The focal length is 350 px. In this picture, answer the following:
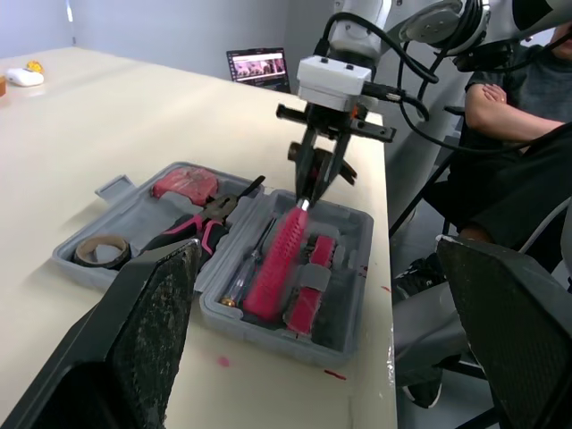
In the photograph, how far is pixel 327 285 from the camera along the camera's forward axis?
11.29 inches

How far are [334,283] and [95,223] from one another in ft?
0.67

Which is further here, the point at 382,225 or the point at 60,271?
the point at 382,225

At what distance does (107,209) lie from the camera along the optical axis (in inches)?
12.12

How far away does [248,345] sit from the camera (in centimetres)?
23.7

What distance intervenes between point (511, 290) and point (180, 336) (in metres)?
0.07

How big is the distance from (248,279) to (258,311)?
0.115 ft

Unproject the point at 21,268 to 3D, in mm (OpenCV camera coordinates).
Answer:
(-197, 38, 254)

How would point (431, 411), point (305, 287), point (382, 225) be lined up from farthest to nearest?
1. point (431, 411)
2. point (382, 225)
3. point (305, 287)

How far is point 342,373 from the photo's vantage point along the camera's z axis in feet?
0.76

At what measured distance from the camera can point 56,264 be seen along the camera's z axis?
10.01 inches

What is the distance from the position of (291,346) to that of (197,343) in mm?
63

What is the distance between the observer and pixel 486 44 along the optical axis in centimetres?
35.5

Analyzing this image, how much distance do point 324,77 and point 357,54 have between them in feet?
0.25

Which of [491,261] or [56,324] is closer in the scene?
[491,261]

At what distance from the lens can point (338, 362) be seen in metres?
0.23

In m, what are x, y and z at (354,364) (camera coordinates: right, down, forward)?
(0.045, 0.101, 0.239)

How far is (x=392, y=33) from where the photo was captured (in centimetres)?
33.5

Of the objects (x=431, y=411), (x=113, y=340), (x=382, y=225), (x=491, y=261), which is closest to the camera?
(x=113, y=340)

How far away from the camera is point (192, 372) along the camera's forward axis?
215mm

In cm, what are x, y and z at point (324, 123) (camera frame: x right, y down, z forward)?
(3.1, -7.9, 30.1)

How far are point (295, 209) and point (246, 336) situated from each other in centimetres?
12.4
